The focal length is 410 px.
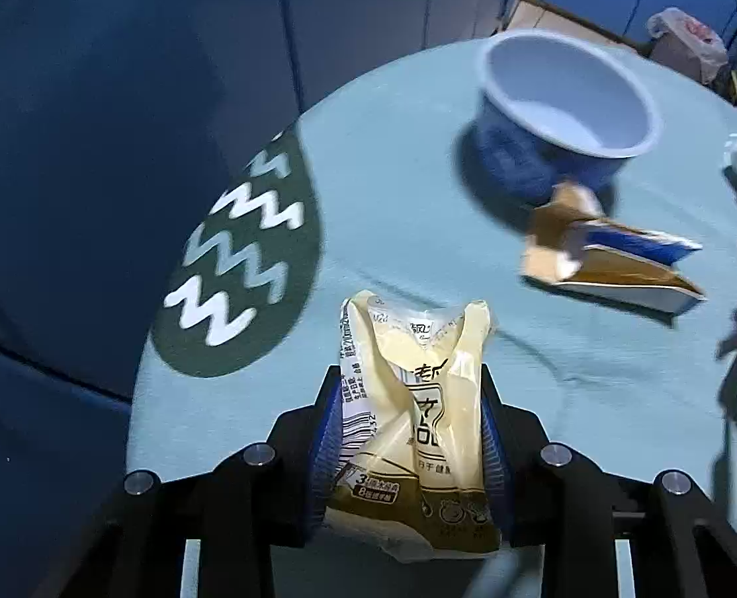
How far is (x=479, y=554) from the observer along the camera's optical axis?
8.2 centimetres

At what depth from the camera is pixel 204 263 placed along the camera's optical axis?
17.5 cm

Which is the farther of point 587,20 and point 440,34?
point 587,20

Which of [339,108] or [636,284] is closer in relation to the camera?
[636,284]

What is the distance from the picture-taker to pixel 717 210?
18.0cm

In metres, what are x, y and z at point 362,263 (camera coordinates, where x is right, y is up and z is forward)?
(-0.003, 0.015, 0.172)

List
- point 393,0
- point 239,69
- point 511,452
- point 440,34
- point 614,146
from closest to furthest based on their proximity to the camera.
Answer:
point 511,452
point 614,146
point 239,69
point 393,0
point 440,34

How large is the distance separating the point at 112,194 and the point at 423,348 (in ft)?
0.899

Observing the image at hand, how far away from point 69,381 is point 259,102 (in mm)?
319

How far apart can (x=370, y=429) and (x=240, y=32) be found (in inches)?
13.41

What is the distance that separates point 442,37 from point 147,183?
73.0cm

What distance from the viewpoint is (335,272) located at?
170 mm

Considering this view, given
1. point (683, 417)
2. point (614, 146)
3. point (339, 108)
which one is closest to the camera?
point (683, 417)

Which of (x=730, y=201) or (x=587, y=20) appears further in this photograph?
(x=587, y=20)

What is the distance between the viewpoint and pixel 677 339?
152mm

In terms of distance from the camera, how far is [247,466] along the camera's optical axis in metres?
0.074

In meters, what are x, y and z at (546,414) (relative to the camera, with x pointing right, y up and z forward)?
(0.068, -0.046, 0.144)

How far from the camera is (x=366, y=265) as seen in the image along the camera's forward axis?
17.1 centimetres

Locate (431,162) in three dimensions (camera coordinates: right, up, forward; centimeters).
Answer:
(3.0, 6.8, 19.3)

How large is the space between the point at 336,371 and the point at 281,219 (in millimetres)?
94

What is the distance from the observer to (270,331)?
16.1 centimetres

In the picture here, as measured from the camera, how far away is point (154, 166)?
0.940 ft
